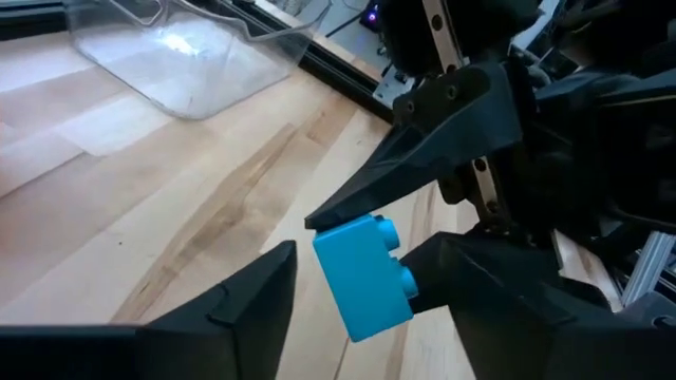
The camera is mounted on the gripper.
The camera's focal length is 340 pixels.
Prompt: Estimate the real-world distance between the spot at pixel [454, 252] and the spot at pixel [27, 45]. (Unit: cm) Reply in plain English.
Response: Taking depth into account, the spot at pixel [454, 252] and the spot at pixel [27, 45] are 37.8 centimeters apart.

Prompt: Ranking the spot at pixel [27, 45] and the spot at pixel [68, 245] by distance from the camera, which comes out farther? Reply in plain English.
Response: Of the spot at pixel [27, 45] and the spot at pixel [68, 245], the camera is farther from the spot at pixel [27, 45].

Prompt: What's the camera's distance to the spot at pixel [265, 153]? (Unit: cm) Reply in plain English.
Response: Seen from the camera, the spot at pixel [265, 153] lies at a depth of 33.5 centimeters.

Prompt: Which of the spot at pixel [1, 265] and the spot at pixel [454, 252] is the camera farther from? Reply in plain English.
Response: As for the spot at pixel [1, 265] and the spot at pixel [454, 252], the farther away is the spot at pixel [1, 265].

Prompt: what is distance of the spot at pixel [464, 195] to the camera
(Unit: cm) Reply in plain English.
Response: The camera is separated from the spot at pixel [464, 195] by 16.3 centimeters.

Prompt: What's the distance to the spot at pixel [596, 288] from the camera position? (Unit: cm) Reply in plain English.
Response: The distance from the camera to the spot at pixel [596, 288] is 14.4 centimeters.

